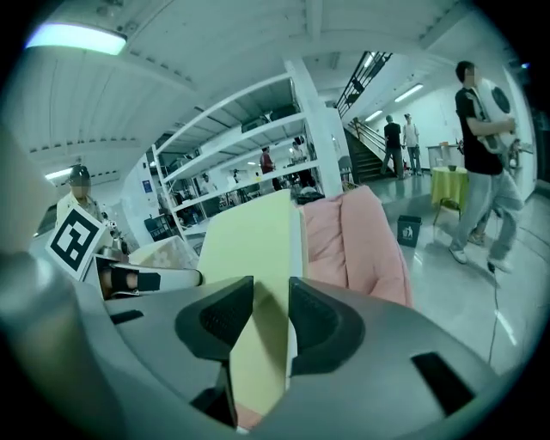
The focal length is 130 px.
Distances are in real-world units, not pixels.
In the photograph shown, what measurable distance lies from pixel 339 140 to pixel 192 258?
3407mm

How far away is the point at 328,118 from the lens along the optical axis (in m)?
2.380

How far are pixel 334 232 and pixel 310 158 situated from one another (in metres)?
1.199

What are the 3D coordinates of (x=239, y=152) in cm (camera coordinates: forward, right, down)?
(153.0, -44.9, -80.8)

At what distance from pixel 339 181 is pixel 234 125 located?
1.514 m

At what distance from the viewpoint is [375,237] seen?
33.2 centimetres

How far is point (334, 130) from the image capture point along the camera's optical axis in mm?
2441

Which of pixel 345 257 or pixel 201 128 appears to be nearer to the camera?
pixel 345 257

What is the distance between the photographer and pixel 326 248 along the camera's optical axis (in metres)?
0.455

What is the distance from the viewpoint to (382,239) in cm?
31.5

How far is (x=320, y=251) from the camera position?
461 millimetres

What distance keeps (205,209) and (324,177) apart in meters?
2.026

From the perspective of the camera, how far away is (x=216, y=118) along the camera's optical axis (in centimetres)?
115.4

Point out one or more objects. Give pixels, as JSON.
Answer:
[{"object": "staircase", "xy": [368, 160]}]

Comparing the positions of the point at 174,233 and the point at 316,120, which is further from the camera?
the point at 174,233

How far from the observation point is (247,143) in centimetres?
126.9

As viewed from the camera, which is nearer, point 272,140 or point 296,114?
point 296,114

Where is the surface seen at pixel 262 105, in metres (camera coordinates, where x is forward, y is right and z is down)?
(1.177, -0.132, -1.227)
